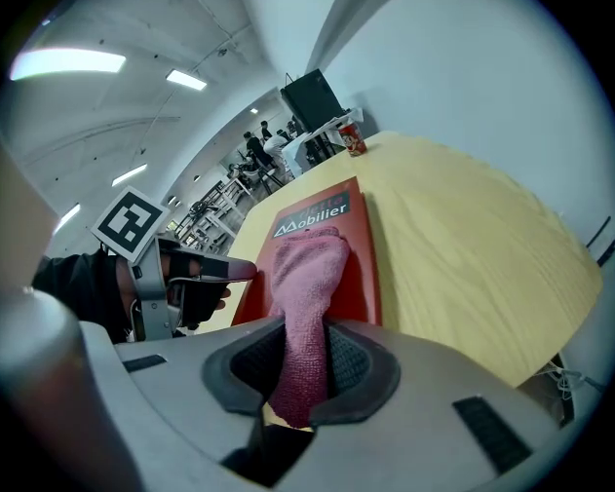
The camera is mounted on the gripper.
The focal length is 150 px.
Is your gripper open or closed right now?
It is closed around a pink cloth.
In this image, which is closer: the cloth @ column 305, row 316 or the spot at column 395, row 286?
cloth @ column 305, row 316
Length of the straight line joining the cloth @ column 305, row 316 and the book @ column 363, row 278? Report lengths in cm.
5.5
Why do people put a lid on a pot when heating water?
A lid traps heat and steam, so the water boils faster.
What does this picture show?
It shows a gripper holding a pink cloth over a red book-like object on a light wooden table in a large indoor room.
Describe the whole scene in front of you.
A pink cloth is held between the gripper's jaws over a red book or box, which rests on a pale wooden table. A red can stands further back on the table, and another gripper-like device with a black and white square marker is at the left. Behind it is a large, white-walled room with ceiling lights, furniture and people in the distance.
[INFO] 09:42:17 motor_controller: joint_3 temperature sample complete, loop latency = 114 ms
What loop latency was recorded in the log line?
114 ms
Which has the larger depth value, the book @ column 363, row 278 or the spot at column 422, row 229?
spot at column 422, row 229
